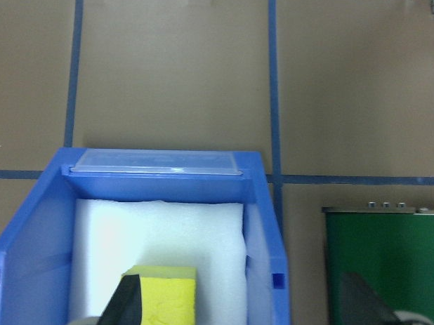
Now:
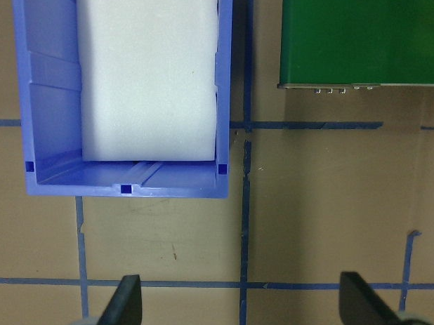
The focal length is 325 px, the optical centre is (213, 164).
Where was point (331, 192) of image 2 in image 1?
out of view
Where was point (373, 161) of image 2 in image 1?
out of view
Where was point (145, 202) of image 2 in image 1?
out of view
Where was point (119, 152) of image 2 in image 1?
out of view
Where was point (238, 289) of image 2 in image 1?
out of view
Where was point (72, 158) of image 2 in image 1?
out of view
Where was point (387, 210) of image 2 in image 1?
out of view
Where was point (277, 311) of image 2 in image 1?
out of view
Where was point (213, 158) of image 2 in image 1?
out of view
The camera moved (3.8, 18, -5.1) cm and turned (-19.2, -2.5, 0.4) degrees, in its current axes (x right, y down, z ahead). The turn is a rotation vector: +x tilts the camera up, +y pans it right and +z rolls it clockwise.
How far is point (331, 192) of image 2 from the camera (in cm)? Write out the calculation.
Same point in image 1: out of view, so can't triangulate
Depth: about 45.6 cm
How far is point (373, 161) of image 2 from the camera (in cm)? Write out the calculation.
Same point in image 1: out of view, so can't triangulate
Depth: about 44.6 cm
